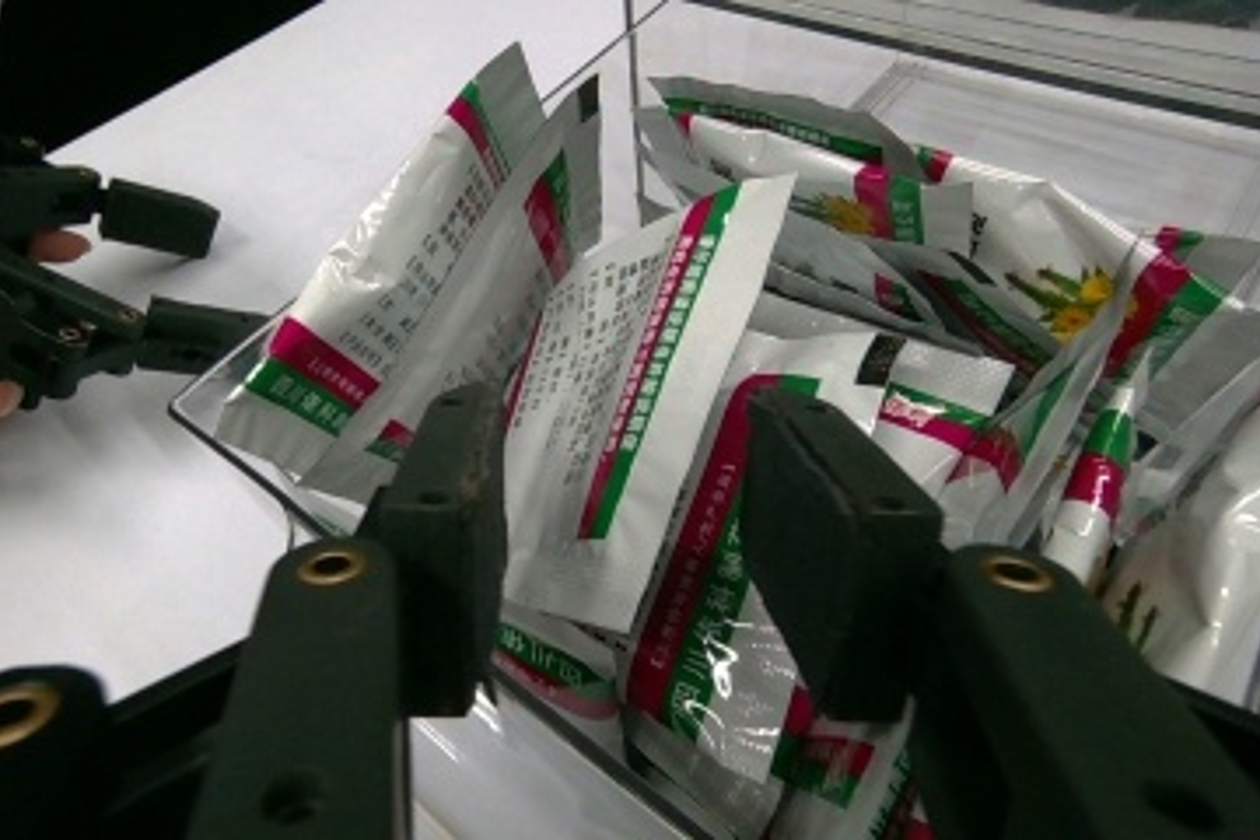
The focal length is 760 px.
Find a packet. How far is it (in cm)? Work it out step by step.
Pixel: (649, 306)
Edge pixels: (533, 607), (683, 211)
Size in pixels = sqrt((683 - 533)**2 + (607 - 211)**2) = 423 px
Real size ~ 6.4 cm
Distance from the camera = focal length * real size / size in pixels = 760 * 6.4 / 423 = 11.5 cm
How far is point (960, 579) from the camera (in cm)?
6.5
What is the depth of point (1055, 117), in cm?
29.8
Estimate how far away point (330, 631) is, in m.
0.059
